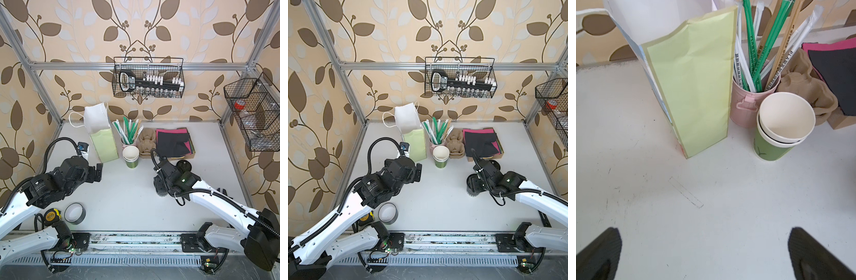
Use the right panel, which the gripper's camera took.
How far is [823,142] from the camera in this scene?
40.8 centimetres

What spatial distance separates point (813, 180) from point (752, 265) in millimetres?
198

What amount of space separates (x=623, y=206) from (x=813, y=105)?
18.17 inches

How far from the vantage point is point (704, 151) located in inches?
15.72

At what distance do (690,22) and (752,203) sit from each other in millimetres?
307

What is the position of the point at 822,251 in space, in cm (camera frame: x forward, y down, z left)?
(7.6, 4.5, -4.5)

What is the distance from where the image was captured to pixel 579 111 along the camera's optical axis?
1.486 feet

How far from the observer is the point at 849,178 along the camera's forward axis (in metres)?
0.373

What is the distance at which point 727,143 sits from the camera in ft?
1.338

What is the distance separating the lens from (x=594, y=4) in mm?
431

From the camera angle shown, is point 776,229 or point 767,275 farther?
point 776,229

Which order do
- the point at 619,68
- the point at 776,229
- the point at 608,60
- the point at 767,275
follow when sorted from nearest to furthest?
the point at 767,275 < the point at 776,229 < the point at 619,68 < the point at 608,60

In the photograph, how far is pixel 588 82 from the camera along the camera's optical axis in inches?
19.67

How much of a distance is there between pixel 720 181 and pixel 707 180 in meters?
0.029

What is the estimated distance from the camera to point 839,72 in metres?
0.416

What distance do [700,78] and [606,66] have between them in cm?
46.9

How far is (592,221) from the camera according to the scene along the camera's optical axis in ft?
1.096

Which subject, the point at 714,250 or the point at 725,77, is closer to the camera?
the point at 725,77

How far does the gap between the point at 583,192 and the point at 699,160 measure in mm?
262

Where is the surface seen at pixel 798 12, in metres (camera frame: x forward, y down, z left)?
(0.290, -0.195, -0.134)

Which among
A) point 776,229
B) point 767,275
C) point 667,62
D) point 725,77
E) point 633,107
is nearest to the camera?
point 667,62

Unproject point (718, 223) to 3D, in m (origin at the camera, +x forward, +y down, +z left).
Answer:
(0.334, 0.151, -0.003)

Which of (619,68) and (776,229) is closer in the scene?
(776,229)
